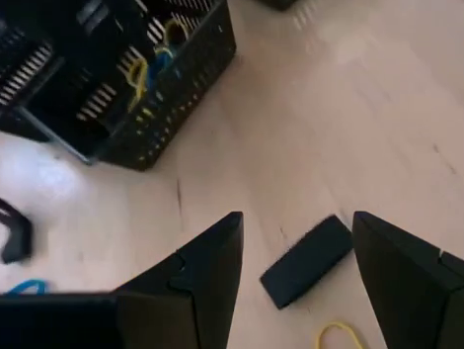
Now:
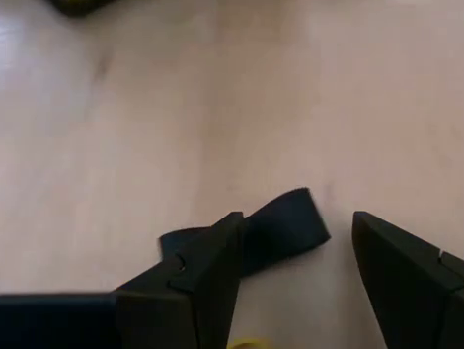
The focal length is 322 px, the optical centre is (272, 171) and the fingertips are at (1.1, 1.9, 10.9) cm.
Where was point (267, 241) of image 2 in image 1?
[308, 258]
